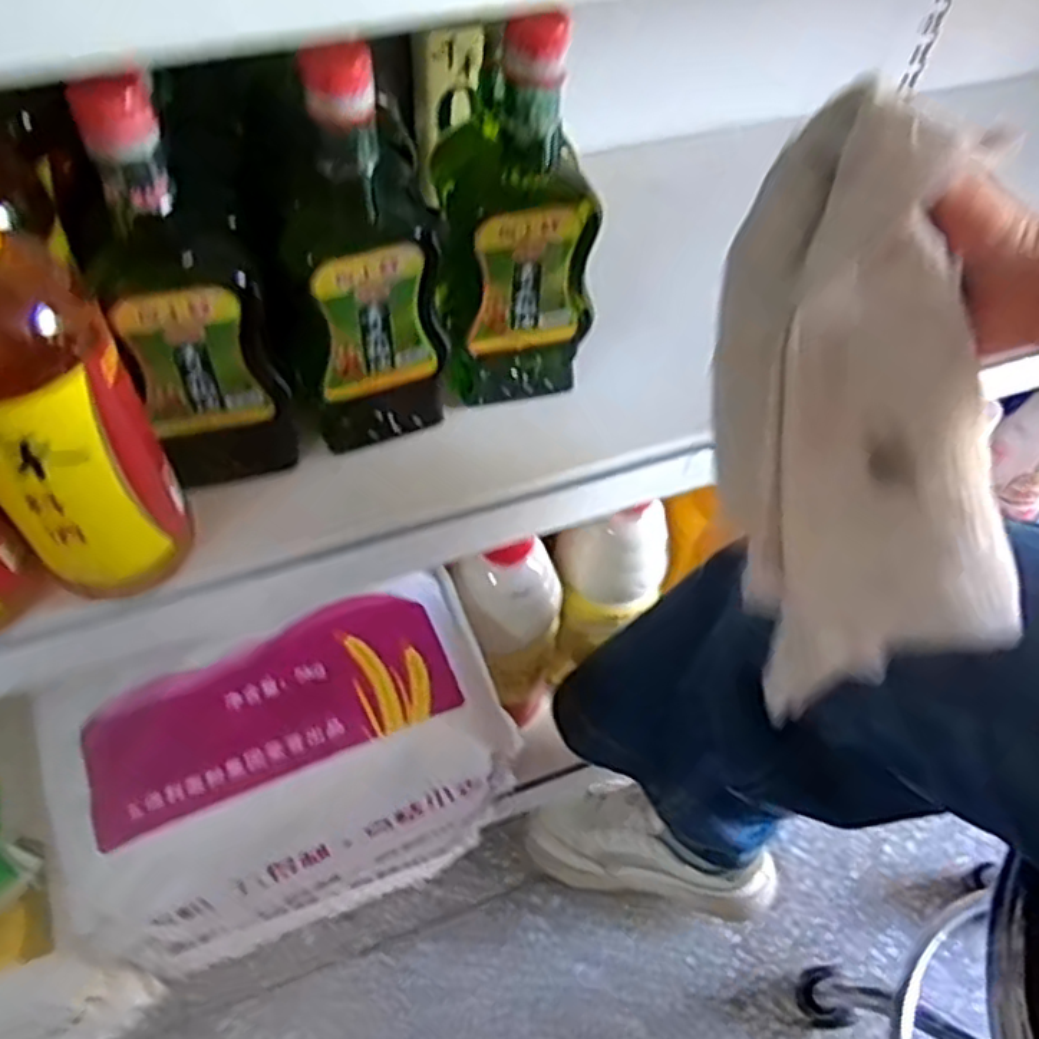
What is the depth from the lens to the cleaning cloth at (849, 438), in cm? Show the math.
Opposite edges: (828, 101), (877, 679)
Real size parallel to the image plane ≈ 27.0 cm
Size in the image = sqrt((877 - 828)^2 + (679 - 101)^2) = 580 px
Focal length ≈ 860 px
Depth = focal length * real size / size in the image = 860 * 27.0 / 580 = 40.0 cm
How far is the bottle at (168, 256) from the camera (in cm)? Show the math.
Opposite edges: (87, 78), (263, 475)
Real size parallel to the image plane ≈ 20.4 cm
Size in the image = sqrt((263 - 87)^2 + (475 - 78)^2) = 434 px
Depth = focal length * real size / size in the image = 860 * 20.4 / 434 = 40.4 cm
